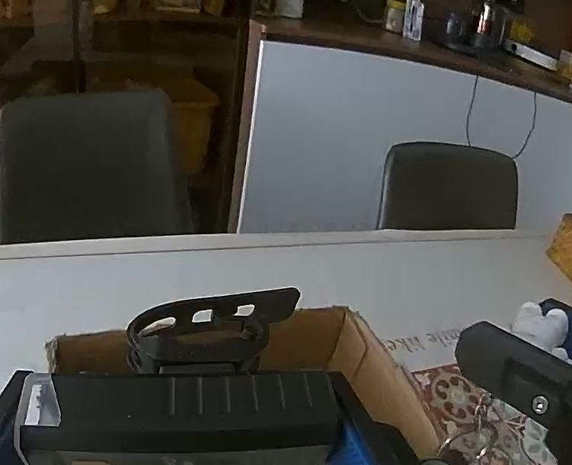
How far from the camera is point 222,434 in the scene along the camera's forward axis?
9.0cm

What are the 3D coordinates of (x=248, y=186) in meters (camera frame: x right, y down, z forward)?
(-0.092, -0.116, 1.175)

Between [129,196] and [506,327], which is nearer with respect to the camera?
[506,327]

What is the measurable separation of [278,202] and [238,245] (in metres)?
0.557

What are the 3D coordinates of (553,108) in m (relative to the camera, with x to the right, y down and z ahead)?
(0.926, -0.414, 1.363)

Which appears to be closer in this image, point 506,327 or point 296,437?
point 296,437

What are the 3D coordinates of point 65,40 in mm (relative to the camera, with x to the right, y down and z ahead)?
(-504, -474, 969)

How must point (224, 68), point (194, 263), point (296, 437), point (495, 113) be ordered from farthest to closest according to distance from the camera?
1. point (495, 113)
2. point (224, 68)
3. point (194, 263)
4. point (296, 437)

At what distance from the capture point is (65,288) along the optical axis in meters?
0.533

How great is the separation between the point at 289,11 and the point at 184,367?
126.2 cm

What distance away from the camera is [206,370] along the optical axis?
106mm

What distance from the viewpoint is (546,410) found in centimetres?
10.5

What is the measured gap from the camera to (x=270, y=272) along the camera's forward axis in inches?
25.27

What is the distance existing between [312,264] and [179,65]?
0.732 meters

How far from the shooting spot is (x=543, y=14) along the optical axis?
1.658 m

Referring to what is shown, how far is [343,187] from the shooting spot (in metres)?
1.261

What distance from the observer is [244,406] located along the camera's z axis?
95 millimetres

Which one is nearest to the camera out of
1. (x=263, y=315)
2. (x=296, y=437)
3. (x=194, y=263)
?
(x=296, y=437)

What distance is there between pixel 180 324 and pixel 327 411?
45mm

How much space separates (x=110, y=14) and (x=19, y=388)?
1.103m

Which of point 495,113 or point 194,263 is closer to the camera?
point 194,263

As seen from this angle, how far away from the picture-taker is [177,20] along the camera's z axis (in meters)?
1.054

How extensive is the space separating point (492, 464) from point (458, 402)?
9.0cm
